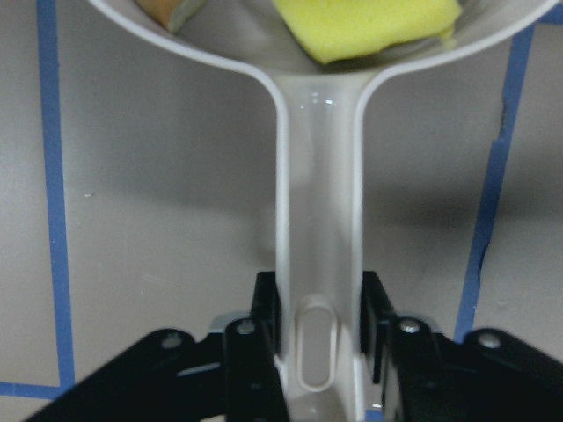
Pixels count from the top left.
Give the depth of the spot at pixel (371, 59) relative to the camera.
Answer: roughly 16.9 cm
What's the distance from my viewpoint to the spot at pixel (45, 391)?
Answer: roughly 24.6 cm
At what distance from the camera does the spot at pixel (124, 163) appear?
Answer: roughly 22.0 cm
How far does the spot at pixel (273, 279) lie from the point of view of this shot?
Answer: roughly 14.6 cm
i need the depth for the spot at pixel (376, 250)
Answer: roughly 22.8 cm
How far does the spot at pixel (376, 250) sit from the spot at pixel (273, 279)?
Answer: roughly 9.9 cm
From where this photo was taken, how far away is the spot at pixel (4, 316)?
Answer: roughly 23.5 cm
Estimate the distance from the camera to the spot at pixel (215, 284).
Answer: roughly 23.1 cm
